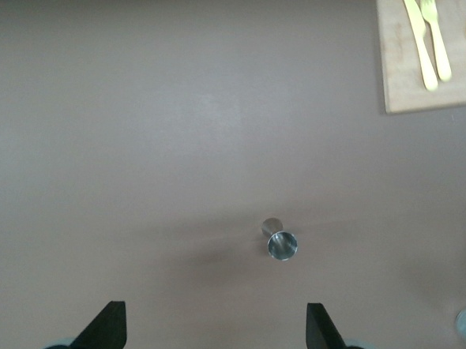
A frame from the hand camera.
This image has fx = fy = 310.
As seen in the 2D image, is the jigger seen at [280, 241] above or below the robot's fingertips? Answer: above
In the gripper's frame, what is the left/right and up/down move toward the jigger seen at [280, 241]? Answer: 0.080 m to the right, 0.047 m down
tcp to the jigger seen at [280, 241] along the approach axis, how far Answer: about 0.334 m
